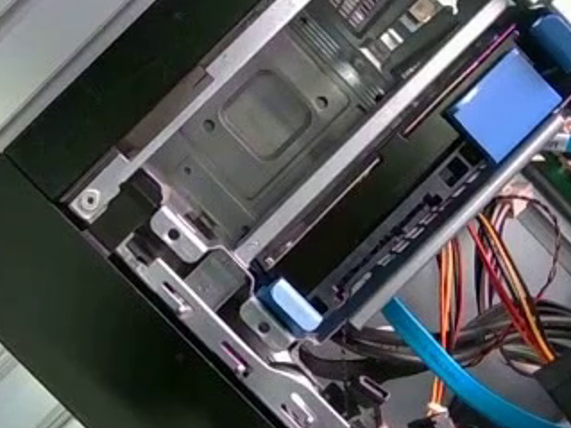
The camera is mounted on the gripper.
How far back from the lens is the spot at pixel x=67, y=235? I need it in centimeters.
17.8 cm
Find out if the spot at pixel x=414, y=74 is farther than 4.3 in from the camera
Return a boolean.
true
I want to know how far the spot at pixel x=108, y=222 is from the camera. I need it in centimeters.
18.3 cm
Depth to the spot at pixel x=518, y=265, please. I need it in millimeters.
362 mm
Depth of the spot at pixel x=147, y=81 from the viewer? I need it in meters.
0.178 m
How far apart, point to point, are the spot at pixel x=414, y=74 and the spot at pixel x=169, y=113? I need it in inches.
2.8 in
